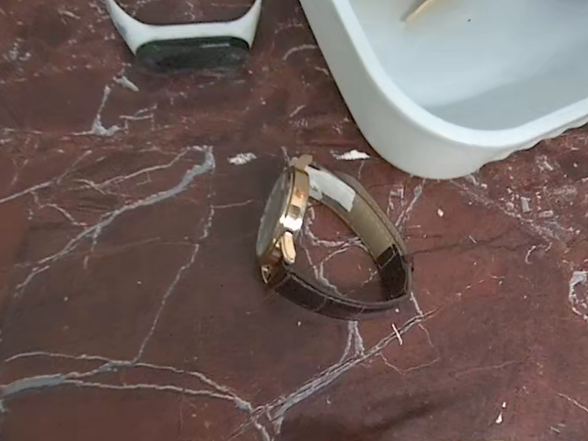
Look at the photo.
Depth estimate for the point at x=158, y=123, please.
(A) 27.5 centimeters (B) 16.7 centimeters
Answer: A
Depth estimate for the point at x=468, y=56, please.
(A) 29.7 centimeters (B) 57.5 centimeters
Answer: A
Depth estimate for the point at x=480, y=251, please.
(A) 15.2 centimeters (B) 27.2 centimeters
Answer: B
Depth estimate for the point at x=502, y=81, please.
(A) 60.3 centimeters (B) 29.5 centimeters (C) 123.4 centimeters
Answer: B
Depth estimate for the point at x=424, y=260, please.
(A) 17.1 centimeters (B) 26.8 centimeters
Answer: B
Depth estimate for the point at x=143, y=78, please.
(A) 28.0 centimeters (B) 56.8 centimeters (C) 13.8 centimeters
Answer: A
